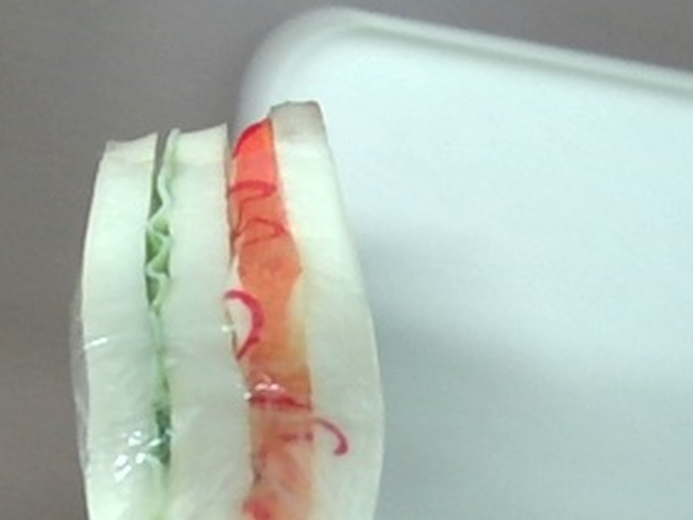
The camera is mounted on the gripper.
farther from camera: point column 294, row 464 than point column 482, row 274? No
So how far away from us is point column 316, row 264 in this picture? No need to be exact. 16 cm
How far is point column 637, row 3 from me, looking through this camera? No need to be exact. 35 cm
depth of point column 580, row 289
No need to be exact. 36 cm
30 cm — is point column 319, row 240 closer than that to the camera? Yes
Tell me the distance from the viewpoint to point column 605, row 18. No need to be exact. 35 cm
